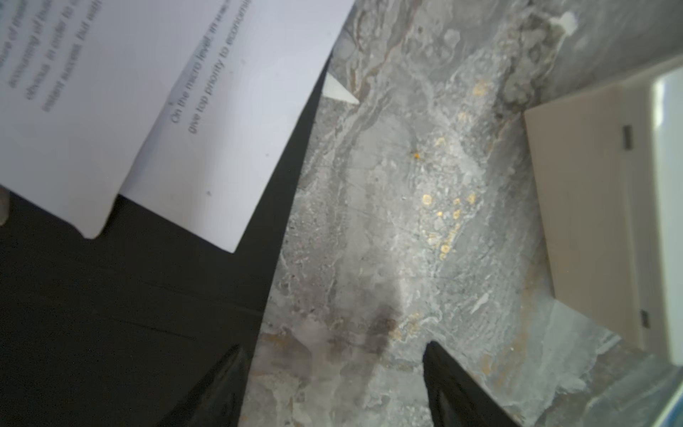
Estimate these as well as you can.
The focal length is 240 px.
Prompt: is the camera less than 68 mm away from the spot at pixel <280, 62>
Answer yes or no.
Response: No

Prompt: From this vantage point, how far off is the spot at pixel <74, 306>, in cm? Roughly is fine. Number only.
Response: 10

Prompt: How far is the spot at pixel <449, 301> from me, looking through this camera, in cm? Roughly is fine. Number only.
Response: 11

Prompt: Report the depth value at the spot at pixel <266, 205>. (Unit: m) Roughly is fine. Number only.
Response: 0.10

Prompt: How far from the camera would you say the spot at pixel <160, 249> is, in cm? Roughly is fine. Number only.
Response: 10

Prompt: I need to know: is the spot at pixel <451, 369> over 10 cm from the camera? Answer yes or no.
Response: No

